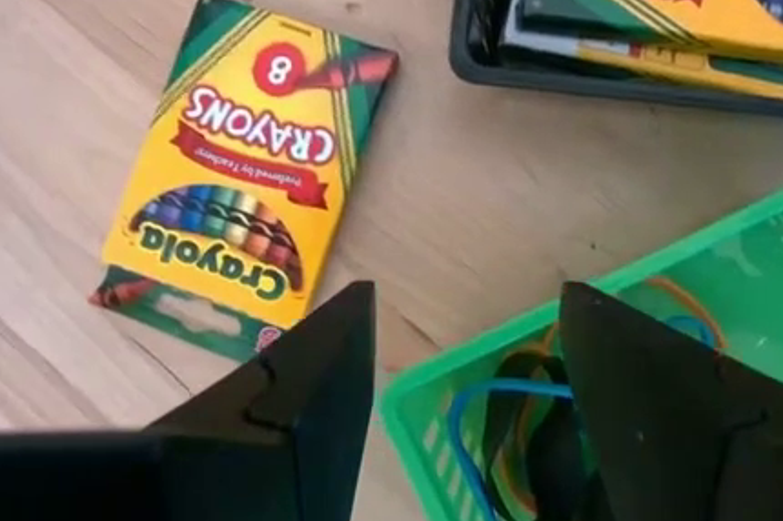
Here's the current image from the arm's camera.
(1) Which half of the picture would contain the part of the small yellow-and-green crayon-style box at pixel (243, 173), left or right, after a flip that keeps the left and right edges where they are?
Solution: Left
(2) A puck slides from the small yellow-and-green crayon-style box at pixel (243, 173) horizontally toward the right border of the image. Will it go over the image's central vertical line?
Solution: Yes
